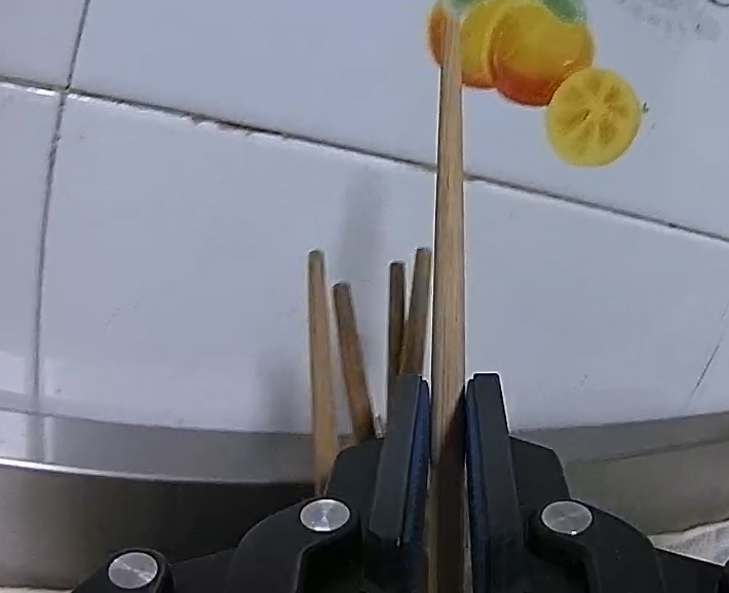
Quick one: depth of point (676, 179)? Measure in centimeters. ~24.3 cm
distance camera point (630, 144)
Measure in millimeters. ~226 mm
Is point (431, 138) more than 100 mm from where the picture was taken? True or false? True
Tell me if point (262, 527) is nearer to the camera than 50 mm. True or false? False
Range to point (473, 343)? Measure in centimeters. ~24.8 cm
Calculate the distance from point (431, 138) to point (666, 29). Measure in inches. ~4.1 in
